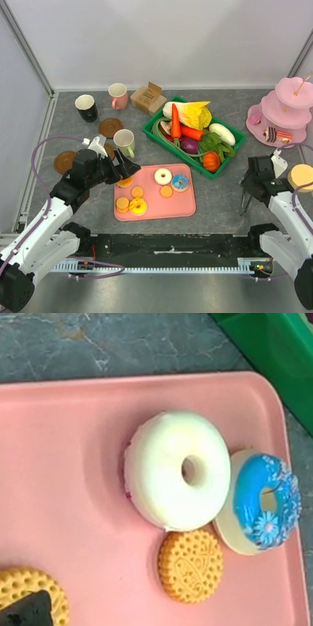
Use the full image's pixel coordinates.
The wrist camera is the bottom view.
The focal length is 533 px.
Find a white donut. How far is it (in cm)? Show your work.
Position in the image: (175, 469)
Edges: (173, 411), (181, 530)
Size in the image = √((181 - 173)² + (530 - 411)²) = 119 px
Physical size ≈ 6.6 cm
Depth = focal length · physical size / size in the image = 533 · 6.6 / 119 = 29.6 cm
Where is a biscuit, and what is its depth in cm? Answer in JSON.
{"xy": [189, 564], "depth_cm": 32.6}
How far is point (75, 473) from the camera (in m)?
0.283
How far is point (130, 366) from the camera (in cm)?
30.9
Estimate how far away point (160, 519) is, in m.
0.293
